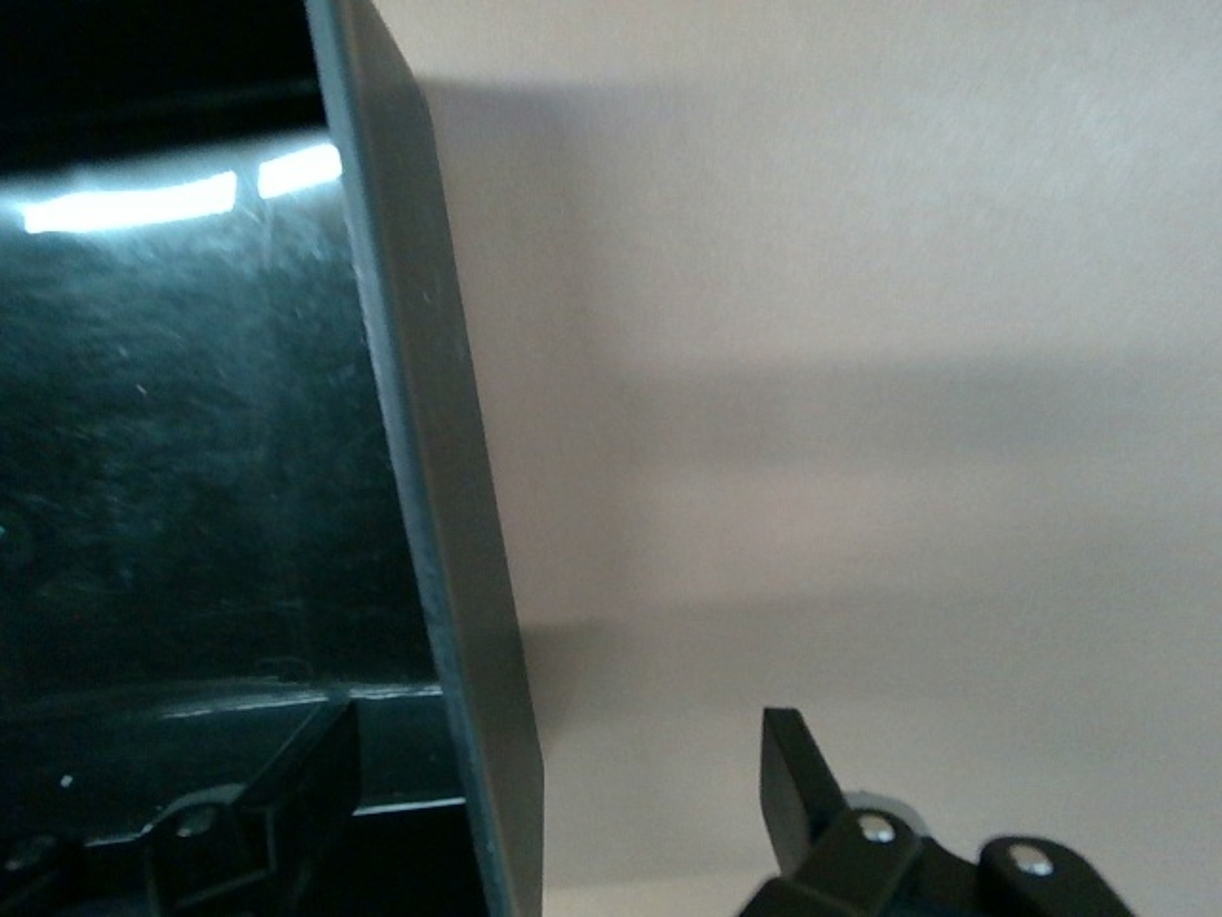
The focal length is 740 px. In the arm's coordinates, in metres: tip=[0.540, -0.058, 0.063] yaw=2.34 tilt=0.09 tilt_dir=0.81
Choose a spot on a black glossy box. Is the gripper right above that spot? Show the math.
Black glossy box: pixel (430, 478)
Where the gripper would land: (578, 607)
Error right in the image ~ -0.018 m
Error up in the image ~ 0.065 m
Image right, in the arm's axes = (cos(yaw), sin(yaw)) = (cos(2.34), sin(2.34)) = (-0.696, 0.718)
Image up, in the arm's axes = (-sin(yaw), cos(yaw)) = (-0.718, -0.696)
Move = error right * image right + error up * image up = -0.018 * (-0.696, 0.718) + 0.065 * (-0.718, -0.696) = (-0.034, -0.058) m
Target = tip + move = (0.540, -0.058) + (-0.034, -0.058) = (0.506, -0.116) m
Distance to move = sqrt((-0.034)**2 + (-0.058)**2) = 0.067 m
Lined up (within 0.02 m)? 0.067 >= 0.02, so no
